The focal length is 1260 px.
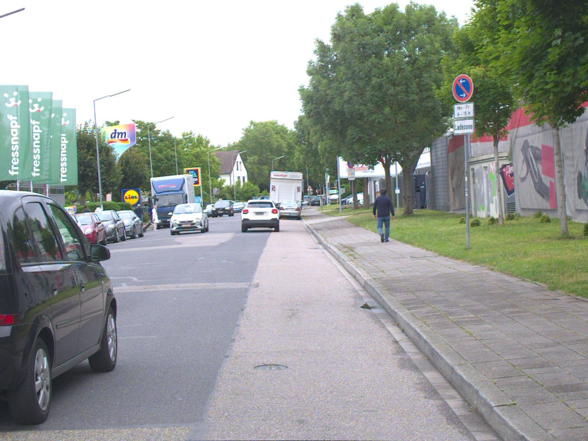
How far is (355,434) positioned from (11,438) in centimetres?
219

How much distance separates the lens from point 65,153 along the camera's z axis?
2320 inches

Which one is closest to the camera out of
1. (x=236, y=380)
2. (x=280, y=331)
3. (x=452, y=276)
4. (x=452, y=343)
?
(x=236, y=380)

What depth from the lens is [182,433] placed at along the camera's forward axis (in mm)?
8309

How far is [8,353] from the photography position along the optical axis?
777cm

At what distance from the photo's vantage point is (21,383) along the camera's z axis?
784 centimetres

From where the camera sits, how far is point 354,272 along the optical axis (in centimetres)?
2636

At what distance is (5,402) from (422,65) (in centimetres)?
5156

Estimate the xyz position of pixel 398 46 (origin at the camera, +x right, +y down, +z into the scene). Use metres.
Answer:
(4.83, -8.02, 58.40)

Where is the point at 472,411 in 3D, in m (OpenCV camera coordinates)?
(1.31, 1.39, 9.25)

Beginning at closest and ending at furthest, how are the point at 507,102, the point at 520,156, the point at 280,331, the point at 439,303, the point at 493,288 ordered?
1. the point at 280,331
2. the point at 439,303
3. the point at 493,288
4. the point at 507,102
5. the point at 520,156

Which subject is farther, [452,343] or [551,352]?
[452,343]

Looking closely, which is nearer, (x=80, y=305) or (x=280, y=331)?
(x=80, y=305)

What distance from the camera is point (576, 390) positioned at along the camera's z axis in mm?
8898

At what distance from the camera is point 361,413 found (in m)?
9.01

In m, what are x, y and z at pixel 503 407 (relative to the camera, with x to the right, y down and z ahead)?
(1.41, 1.24, 8.46)

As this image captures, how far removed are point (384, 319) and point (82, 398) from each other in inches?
281

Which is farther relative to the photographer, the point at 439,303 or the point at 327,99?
the point at 327,99

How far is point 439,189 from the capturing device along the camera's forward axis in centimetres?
7646

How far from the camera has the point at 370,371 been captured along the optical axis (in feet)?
36.6

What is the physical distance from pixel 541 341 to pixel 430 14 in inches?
1937

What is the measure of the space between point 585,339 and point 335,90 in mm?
48150

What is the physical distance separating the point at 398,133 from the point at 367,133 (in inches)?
89.9
